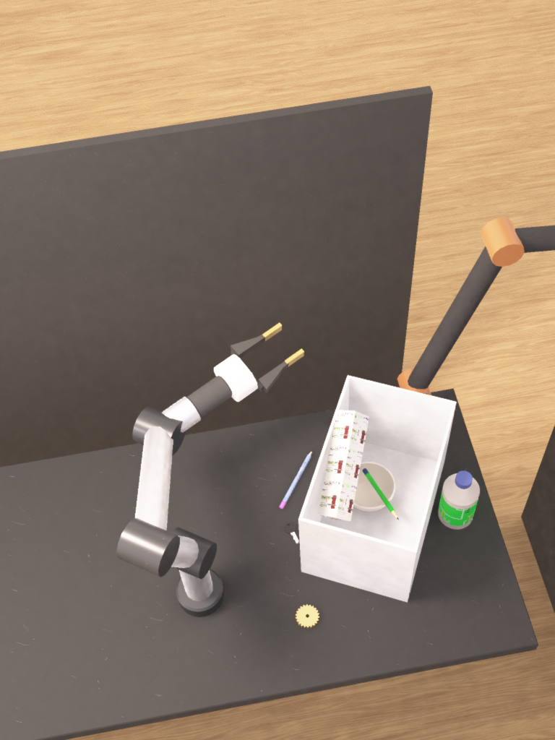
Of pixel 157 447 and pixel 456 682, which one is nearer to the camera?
pixel 157 447

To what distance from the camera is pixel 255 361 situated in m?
2.487

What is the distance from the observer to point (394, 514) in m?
1.845

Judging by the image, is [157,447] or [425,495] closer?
[157,447]

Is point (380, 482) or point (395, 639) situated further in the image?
point (380, 482)

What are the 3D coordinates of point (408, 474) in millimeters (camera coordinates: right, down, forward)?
(254, 203, 1949)

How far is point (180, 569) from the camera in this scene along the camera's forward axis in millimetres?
1659

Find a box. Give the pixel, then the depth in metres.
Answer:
[343, 465], 1.741 metres

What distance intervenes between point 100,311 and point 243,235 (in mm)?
374

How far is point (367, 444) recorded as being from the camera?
1991 millimetres

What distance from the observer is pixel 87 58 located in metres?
3.817

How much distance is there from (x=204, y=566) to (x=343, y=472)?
0.950 feet

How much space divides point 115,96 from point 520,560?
2.217 meters

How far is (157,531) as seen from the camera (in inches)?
57.54

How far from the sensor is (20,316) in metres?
2.188

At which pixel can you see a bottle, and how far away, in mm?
(458, 500), 1800 mm

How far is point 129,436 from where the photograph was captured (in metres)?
2.668

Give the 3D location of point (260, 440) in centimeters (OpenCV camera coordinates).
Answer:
(-3.4, 14.1, 200.9)

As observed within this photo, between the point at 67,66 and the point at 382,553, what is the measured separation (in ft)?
9.020
